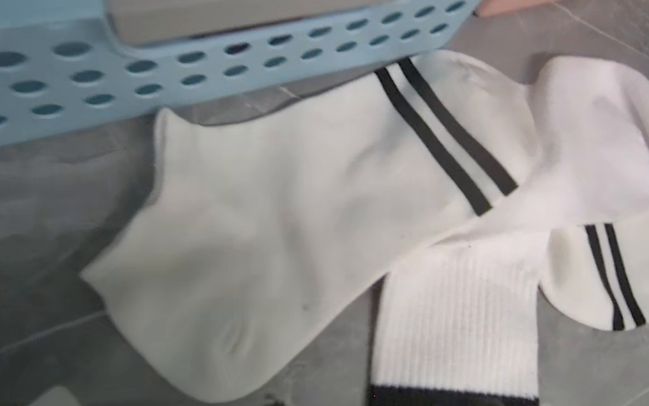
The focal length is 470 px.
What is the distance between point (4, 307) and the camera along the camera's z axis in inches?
6.47

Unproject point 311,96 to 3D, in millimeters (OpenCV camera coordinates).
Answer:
(-5, -44, 205)

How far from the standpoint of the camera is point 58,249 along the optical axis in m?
0.171

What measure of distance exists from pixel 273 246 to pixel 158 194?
0.043 meters

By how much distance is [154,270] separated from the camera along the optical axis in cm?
17.0

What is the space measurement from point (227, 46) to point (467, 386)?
14.6 cm

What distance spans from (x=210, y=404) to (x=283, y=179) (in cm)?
7.6

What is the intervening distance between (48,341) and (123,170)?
56 millimetres

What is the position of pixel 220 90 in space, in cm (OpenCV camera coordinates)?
(-3.9, -4.1, 18.5)

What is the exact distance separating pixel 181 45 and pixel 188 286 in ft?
0.249

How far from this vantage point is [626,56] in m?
0.250

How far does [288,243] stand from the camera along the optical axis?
182 millimetres

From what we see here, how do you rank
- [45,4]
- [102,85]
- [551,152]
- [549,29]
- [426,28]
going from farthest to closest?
[549,29] > [551,152] > [426,28] > [102,85] > [45,4]

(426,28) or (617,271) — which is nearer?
(426,28)

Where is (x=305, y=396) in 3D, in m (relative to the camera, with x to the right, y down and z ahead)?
(-0.005, 0.063, 0.173)

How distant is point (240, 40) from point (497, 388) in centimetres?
15.6

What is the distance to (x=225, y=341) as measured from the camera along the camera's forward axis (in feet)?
0.562

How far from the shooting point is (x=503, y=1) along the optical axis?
22.4cm

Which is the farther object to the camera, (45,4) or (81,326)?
(81,326)

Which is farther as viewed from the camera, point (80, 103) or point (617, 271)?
point (617, 271)

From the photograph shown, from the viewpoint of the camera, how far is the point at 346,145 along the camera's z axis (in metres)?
0.198

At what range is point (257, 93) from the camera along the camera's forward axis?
0.198 metres

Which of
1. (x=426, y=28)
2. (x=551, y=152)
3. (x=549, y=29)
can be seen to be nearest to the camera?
(x=426, y=28)
